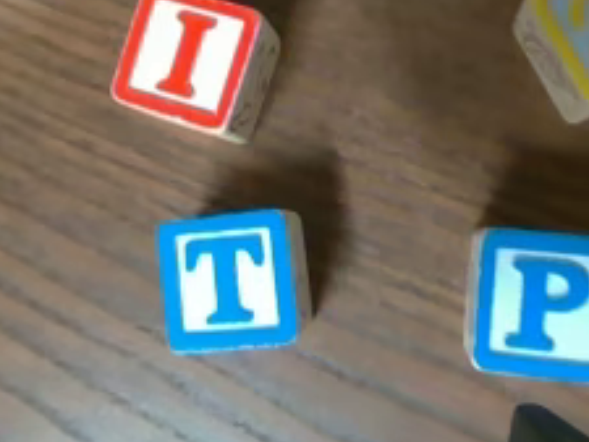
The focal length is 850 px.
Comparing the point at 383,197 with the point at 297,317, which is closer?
the point at 297,317

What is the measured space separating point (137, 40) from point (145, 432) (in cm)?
10.3

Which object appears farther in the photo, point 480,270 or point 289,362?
point 289,362

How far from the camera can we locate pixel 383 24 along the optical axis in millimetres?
219

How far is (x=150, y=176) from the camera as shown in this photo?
0.743 ft

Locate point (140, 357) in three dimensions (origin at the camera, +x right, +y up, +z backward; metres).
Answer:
(-0.042, -0.036, -0.226)

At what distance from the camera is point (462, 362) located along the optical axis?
0.705 feet

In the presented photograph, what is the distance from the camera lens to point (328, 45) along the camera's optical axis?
220 mm

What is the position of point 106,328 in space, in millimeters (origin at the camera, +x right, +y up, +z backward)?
(-51, -29, -227)

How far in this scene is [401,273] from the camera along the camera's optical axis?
0.22 meters

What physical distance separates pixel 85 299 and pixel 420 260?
89 millimetres

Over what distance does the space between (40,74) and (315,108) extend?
0.255ft

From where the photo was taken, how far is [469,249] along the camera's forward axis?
215mm

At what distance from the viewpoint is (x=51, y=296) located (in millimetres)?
230

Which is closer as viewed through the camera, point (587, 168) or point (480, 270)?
point (480, 270)

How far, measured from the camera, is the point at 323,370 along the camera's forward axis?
0.720 ft

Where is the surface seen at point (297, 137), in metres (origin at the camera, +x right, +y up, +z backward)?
(0.000, 0.022, -0.221)

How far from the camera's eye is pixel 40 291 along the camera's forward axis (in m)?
0.23

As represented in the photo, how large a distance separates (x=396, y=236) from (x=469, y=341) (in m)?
0.03

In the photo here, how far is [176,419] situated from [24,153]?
0.277ft

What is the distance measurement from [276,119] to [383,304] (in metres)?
0.06
